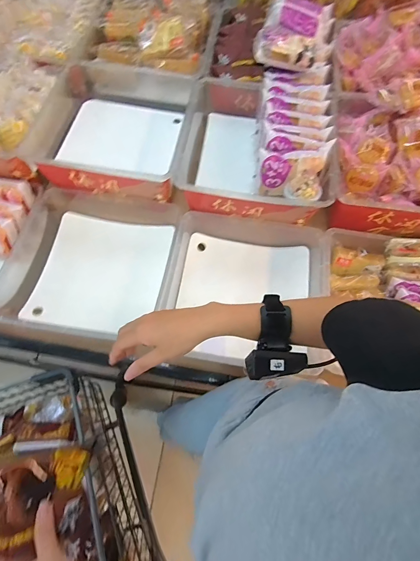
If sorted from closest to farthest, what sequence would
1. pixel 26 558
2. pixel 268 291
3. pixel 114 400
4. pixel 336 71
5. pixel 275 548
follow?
pixel 275 548 < pixel 26 558 < pixel 268 291 < pixel 336 71 < pixel 114 400

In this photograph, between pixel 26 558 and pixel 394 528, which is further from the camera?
pixel 26 558

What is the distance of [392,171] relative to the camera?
586 mm

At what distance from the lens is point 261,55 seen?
64.5cm

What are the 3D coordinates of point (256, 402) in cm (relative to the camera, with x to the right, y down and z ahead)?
(6.4, 16.7, 41.9)

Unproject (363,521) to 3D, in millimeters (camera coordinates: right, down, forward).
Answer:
(76, 119, 152)

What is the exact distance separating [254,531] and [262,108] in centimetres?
68.0

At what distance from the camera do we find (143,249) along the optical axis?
76.2 centimetres

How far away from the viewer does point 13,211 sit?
0.623 meters

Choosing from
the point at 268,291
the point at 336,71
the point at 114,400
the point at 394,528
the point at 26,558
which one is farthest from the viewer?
the point at 114,400

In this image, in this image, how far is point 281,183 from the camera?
599mm

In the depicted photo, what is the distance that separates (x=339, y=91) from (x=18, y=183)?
714 millimetres

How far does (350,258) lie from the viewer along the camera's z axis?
0.631m

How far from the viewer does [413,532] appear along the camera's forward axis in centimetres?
13.6

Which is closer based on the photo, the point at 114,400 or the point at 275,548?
the point at 275,548

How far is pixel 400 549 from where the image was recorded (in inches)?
5.36

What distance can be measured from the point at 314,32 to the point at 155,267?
65.8cm

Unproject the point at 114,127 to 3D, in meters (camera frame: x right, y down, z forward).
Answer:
(-0.230, -0.369, 0.741)

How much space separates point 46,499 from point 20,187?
1.861ft

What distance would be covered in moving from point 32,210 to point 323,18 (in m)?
0.793

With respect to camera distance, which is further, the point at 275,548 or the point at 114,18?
the point at 114,18

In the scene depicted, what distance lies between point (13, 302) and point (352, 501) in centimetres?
67.3

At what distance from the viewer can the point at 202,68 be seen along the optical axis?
2.323 ft
